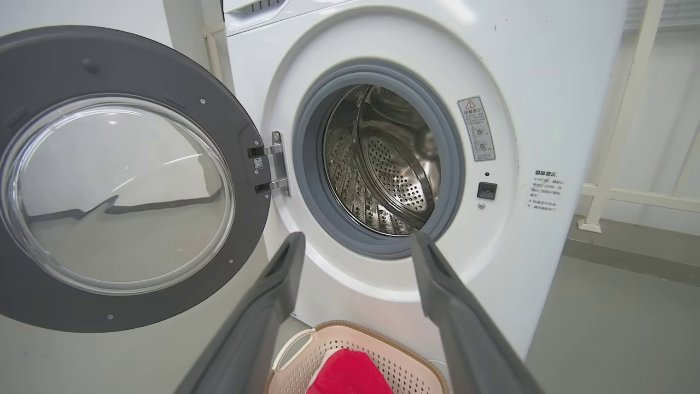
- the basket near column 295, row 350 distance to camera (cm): 55.0
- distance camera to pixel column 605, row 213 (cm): 111.2
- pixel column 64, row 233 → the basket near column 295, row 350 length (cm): 43.1
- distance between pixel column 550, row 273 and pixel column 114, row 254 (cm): 64.9
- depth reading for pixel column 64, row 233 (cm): 37.5
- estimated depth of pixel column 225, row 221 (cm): 52.6
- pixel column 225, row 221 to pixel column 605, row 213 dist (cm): 147.5
